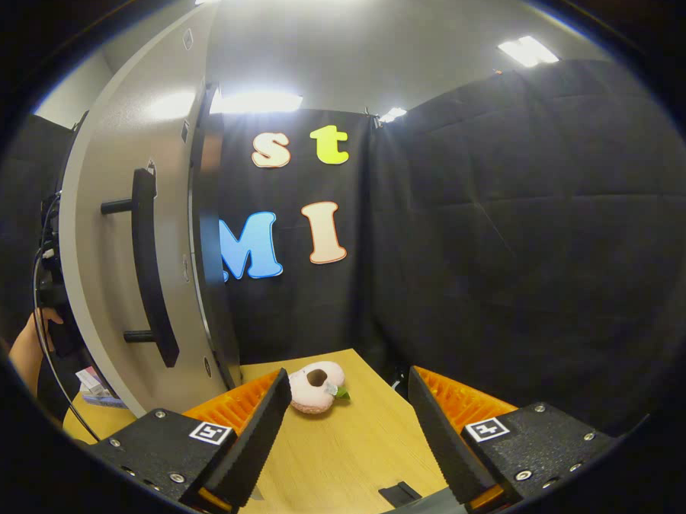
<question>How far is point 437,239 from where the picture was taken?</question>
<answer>75.8 centimeters</answer>
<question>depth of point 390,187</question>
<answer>95.0 centimeters</answer>
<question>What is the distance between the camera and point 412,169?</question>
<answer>84.6 centimeters</answer>
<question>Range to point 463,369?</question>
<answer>62.6 centimeters</answer>
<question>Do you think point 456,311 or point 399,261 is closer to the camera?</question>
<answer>Point 456,311</answer>
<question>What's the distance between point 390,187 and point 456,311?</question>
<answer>60.0 centimeters</answer>
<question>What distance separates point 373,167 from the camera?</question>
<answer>102.7 centimeters</answer>
